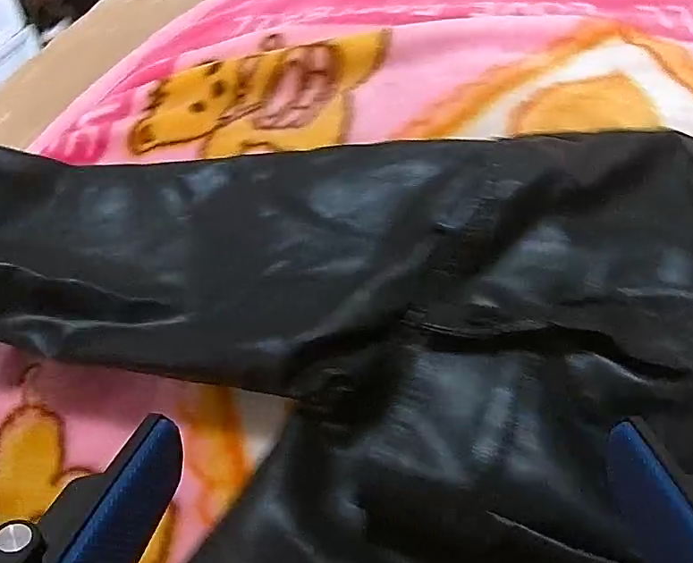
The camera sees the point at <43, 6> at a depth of 133.4 centimeters.
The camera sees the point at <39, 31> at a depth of 139.4 centimeters.
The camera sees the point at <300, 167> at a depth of 31.8 centimeters.
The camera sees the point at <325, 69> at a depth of 41.8 centimeters.
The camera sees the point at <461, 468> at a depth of 16.6 centimeters.
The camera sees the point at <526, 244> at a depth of 24.8 centimeters.
